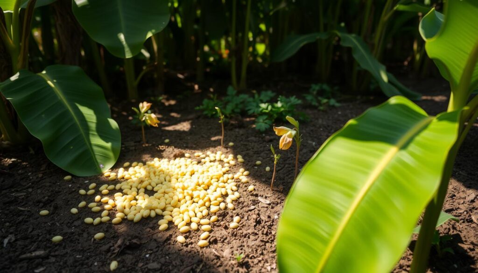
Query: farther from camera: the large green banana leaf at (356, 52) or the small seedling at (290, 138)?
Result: It's the large green banana leaf.
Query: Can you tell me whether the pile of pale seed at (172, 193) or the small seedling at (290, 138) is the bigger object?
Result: The pile of pale seed, by longest dimension.
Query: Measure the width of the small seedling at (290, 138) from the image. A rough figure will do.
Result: 4 centimeters wide.
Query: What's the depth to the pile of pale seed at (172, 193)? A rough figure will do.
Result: The depth is 70 centimeters.
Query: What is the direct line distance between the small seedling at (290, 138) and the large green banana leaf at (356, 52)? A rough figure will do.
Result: The distance is about 46 centimeters.
